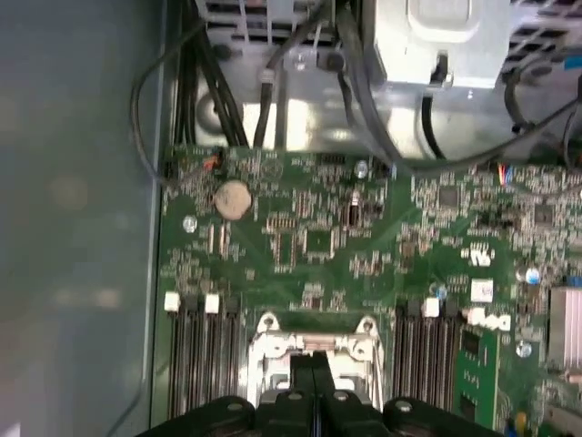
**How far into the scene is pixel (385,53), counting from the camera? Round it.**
0.12m

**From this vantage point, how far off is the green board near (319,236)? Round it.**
0.20m

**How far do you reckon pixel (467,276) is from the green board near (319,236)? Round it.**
0.09m

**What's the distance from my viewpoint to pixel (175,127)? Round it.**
0.21m

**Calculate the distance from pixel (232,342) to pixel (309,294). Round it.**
0.05m

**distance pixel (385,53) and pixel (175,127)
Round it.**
0.14m

